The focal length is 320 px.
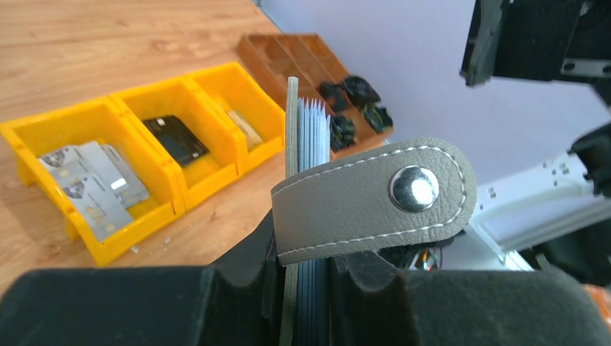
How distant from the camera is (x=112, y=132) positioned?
42.9cm

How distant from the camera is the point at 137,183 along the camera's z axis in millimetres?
441

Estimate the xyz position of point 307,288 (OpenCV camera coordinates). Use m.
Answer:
(0.001, 0.033, 0.090)

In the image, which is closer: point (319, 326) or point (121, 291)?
point (121, 291)

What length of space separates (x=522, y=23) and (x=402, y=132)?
27.27 inches

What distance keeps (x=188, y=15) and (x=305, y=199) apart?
774 millimetres

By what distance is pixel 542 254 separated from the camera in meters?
2.126

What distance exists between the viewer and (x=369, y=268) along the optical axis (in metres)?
0.079

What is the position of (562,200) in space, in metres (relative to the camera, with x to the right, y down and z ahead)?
(0.605, 0.065, 0.723)

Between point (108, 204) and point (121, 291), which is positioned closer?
point (121, 291)

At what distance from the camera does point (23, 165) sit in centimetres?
35.3

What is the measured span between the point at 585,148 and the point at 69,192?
712 mm

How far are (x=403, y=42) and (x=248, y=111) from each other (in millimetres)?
448

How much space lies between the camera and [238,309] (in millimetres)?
53

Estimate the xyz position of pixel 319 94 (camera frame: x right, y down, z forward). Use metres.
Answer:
(0.031, -0.177, 0.718)

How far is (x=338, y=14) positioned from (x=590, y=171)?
0.671 meters

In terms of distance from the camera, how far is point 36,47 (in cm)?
48.8

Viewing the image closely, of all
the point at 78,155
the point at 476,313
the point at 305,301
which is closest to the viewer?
the point at 476,313

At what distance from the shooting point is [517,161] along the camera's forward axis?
0.750 m

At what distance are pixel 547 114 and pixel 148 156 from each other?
31.00 inches

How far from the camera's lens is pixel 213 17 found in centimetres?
75.6

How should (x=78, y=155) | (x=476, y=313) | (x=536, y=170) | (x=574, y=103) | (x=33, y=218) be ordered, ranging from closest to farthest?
1. (x=476, y=313)
2. (x=33, y=218)
3. (x=78, y=155)
4. (x=536, y=170)
5. (x=574, y=103)
